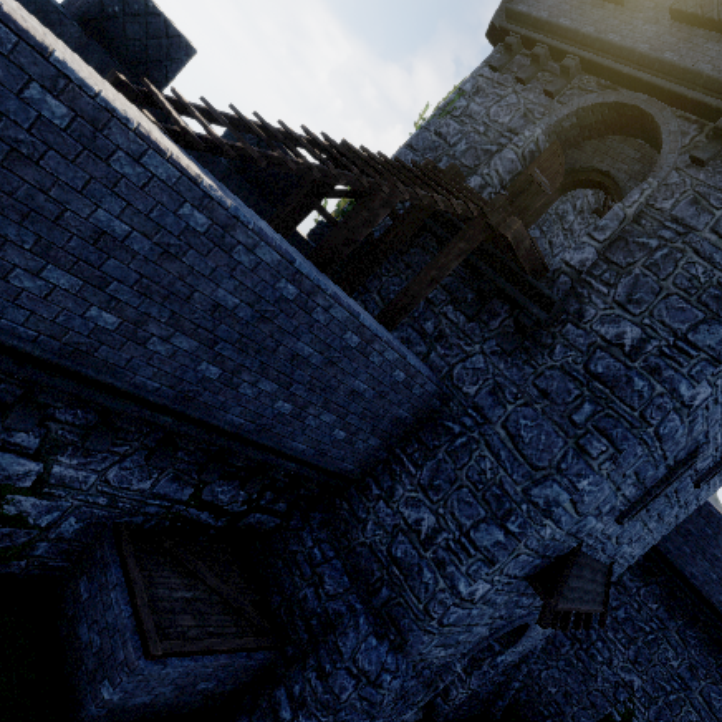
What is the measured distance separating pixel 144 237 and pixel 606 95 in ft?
33.7

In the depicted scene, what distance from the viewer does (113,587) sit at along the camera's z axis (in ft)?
26.5

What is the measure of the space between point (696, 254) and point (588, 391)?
3026mm

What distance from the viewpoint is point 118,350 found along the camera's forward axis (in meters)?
6.34

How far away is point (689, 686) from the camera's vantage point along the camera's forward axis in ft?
55.8

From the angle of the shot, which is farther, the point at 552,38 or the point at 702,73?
the point at 552,38

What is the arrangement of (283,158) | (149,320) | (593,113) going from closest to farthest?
(149,320)
(283,158)
(593,113)

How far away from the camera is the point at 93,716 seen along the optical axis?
24.4 ft

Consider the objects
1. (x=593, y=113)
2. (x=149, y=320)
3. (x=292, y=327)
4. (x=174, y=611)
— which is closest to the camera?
(x=149, y=320)

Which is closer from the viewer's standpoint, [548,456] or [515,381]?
[548,456]

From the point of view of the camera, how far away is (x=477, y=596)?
905 cm

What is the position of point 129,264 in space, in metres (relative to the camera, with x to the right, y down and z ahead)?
(-2.40, -1.00, 5.80)

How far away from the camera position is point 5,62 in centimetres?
440

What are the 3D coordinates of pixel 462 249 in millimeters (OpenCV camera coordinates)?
(1846, -1985, 9492)

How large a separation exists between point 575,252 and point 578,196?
7.42m

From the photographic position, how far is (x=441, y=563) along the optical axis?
9.21 metres

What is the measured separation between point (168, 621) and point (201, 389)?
3720 millimetres

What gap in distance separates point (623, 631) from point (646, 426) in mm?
14683

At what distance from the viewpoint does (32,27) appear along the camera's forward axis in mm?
4498

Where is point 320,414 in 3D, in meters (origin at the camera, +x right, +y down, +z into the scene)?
(-0.65, 0.91, 8.82)

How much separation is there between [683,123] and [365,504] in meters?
9.69

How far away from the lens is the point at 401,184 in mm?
7920

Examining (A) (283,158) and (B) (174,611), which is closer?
(A) (283,158)
